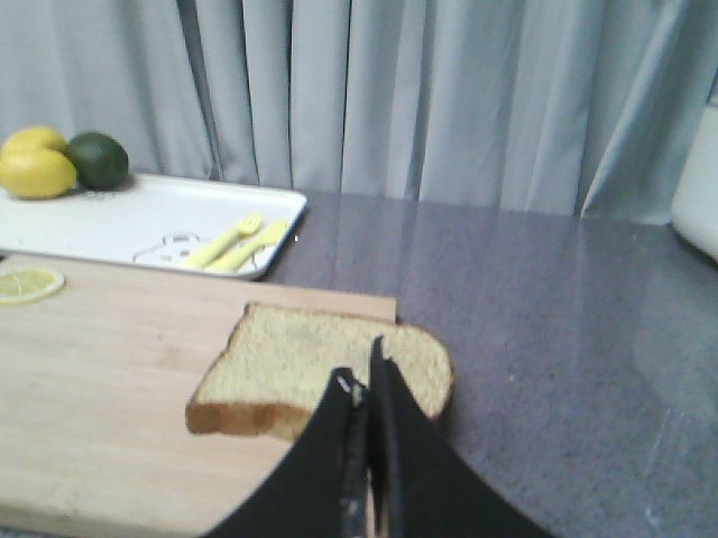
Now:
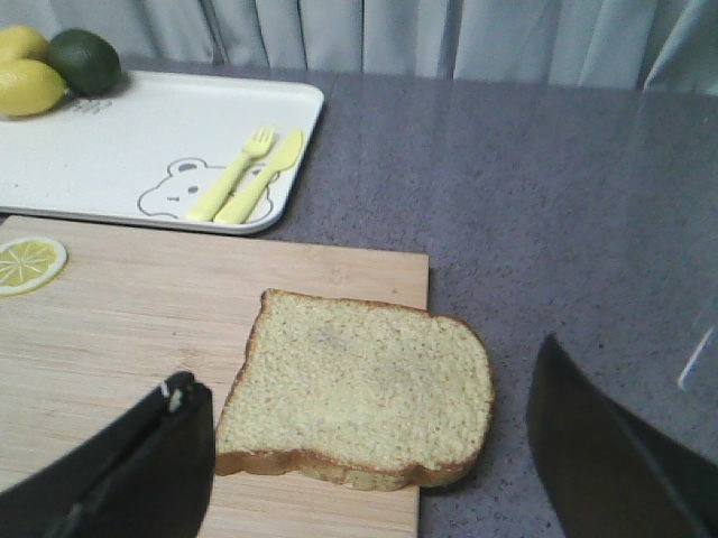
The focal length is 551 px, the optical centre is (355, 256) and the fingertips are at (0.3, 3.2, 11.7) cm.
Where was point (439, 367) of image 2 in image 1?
[405, 358]
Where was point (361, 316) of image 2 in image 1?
[336, 323]
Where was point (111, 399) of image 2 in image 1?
[95, 377]
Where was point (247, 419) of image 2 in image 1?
[227, 382]
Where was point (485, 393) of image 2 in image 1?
[445, 378]
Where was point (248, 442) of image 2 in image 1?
[227, 397]
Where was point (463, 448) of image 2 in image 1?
[426, 410]
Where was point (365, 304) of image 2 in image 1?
[339, 316]
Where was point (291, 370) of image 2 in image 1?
[270, 353]
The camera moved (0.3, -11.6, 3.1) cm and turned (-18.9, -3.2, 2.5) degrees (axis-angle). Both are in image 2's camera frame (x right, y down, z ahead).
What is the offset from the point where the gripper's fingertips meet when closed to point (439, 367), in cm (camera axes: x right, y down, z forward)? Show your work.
Match in image 1: (405, 358)
Lens distortion: small
Without the rotation = (405, 358) rotated by (18.9, 3.2, -2.5) degrees = (437, 172)
Parallax in y = 172 - 367 = -195 px
Pixels from centre = 172 - 256 = -84 px
Depth = (focal length × move down - pixels from centre × move ahead) / parallax = (551 × (-11.6) - (-84) × 3.1) / (-195) = (-6391.6 - (-260.4)) / (-195) = -6131.2 / (-195) = 31.4 cm
Right of the camera = (x - centre x) × depth / focal length = (439 - 355) × 31.4 / 551 = 4.8 cm
Down from the camera = (y - centre y) × depth / focal length = (367 - 256) × 31.4 / 551 = 6.3 cm
From the fingertips = (right, down, depth) - fingertips = (4.8, 6.3, 31.4) - (0.3, 3.2, 11.7) = (4.5, 3.1, 19.7) cm
Is that point where the fingertips would close? no
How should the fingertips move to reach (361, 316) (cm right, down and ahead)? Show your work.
Match in image 1: (336, 323)
Lens distortion: small
Without the rotation = (336, 323) rotated by (18.9, 3.2, -2.5) degrees = (366, 139)
Parallax in y = 139 - 316 = -177 px
Pixels from centre = 139 - 256 = -117 px
Depth = (focal length × move down - pixels from centre × move ahead) / parallax = (551 × (-11.6) - (-117) × 3.1) / (-177) = (-6391.6 - (-362.7)) / (-177) = -6028.9 / (-177) = 34.1 cm
Right of the camera = (x - centre x) × depth / focal length = (361 - 355) × 34.1 / 551 = 0.4 cm
Down from the camera = (y - centre y) × depth / focal length = (316 - 256) × 34.1 / 551 = 3.7 cm
From the fingertips = (right, down, depth) - fingertips = (0.4, 3.7, 34.1) - (0.3, 3.2, 11.7) = (0.1, 0.5, 22.4) cm
Is that point where the fingertips would close? no
